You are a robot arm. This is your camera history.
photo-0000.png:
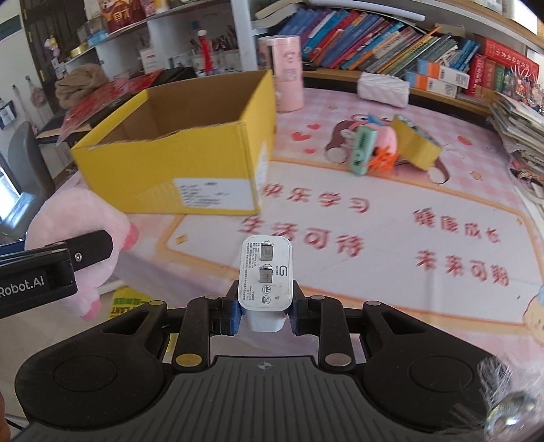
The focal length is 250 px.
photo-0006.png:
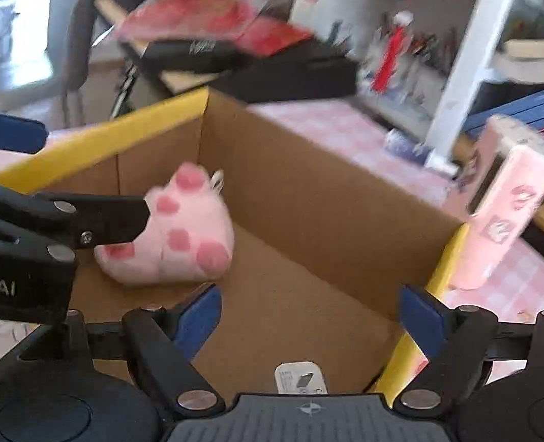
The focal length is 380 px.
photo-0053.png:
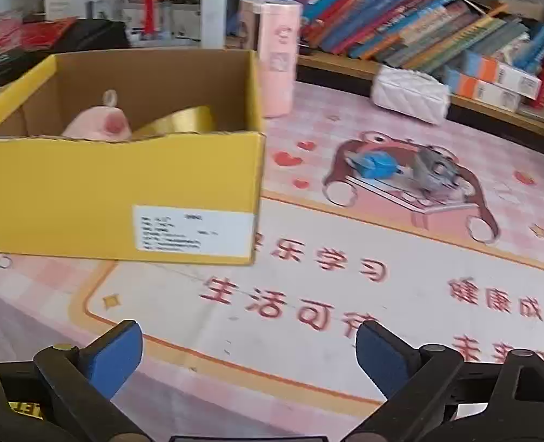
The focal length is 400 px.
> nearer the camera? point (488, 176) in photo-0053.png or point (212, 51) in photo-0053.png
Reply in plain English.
Point (212, 51) in photo-0053.png sits closer.
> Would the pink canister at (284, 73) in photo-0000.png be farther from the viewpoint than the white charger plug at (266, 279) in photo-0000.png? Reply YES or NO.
YES
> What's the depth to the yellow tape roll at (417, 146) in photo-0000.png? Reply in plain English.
Roughly 0.28 m.
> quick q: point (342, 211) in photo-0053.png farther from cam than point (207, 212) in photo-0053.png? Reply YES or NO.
YES
